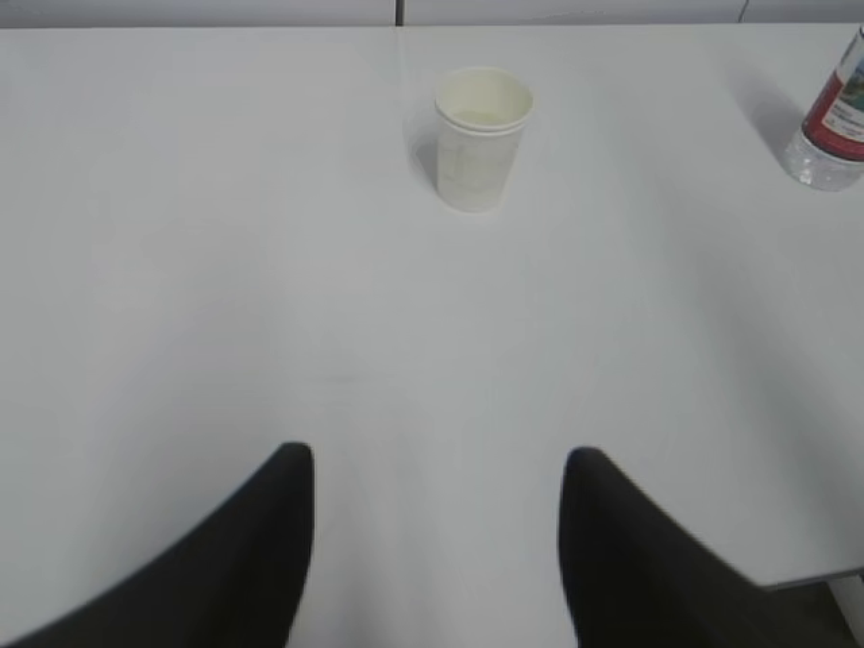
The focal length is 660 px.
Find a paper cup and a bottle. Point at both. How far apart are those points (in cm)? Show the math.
Paper cup: pixel (483, 104), depth: about 48.8 cm
Bottle: pixel (824, 158), depth: about 52.4 cm
Difference in the image plane: about 27.0 cm
Depth difference = 52.4 - 48.8 = 3.6 cm
Total distance = sqrt(difference in the image plane^2 + depth difference^2) = sqrt(27.0^2 + 3.6^2) = 27.2 cm
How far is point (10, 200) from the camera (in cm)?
47.4
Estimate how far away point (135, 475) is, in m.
0.35
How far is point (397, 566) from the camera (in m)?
0.33
